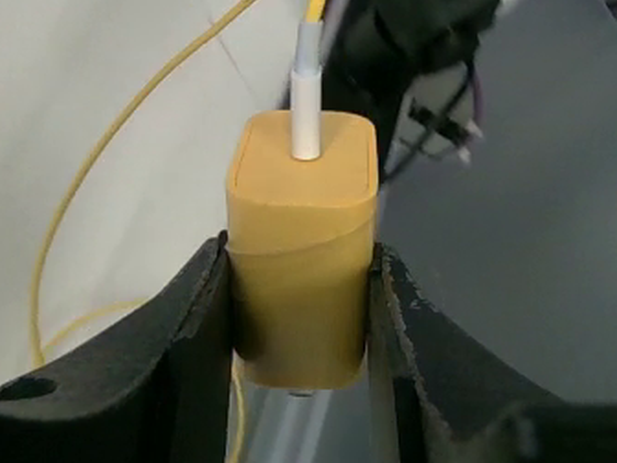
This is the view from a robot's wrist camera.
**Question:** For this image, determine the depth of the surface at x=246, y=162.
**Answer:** About 13.2cm.

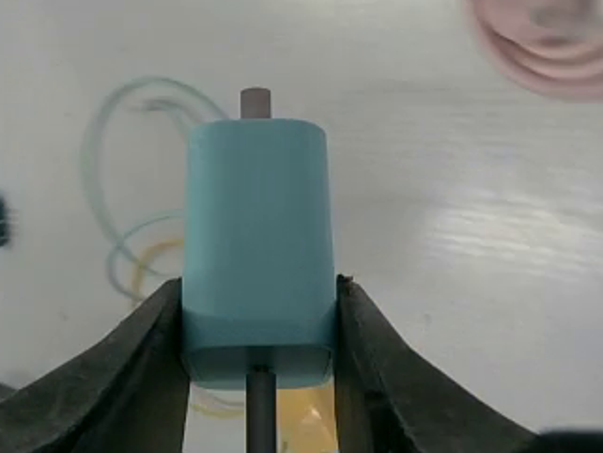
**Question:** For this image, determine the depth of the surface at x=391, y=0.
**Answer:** About 35.4cm.

